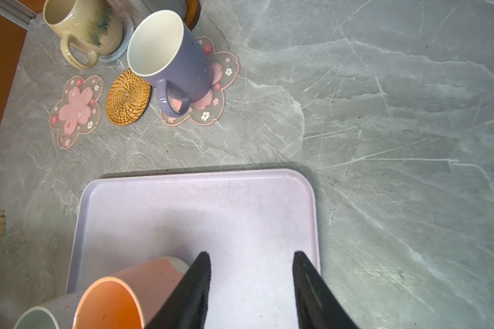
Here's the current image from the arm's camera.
Question: If the lavender mug located at (x=162, y=35) tows the beige mug located at (x=79, y=14) behind it, which way is the pair heading in the image, right or left?
Answer: right

Question: If the photo were rotated a quarter turn counterclockwise, would the lavender mug located at (x=162, y=35) end up nearer the bottom or top?
Answer: bottom

Question: To centre the beige mug located at (x=79, y=14) in a zoomed-in view, which direction should the image itself be dragged, right or left?
Answer: right

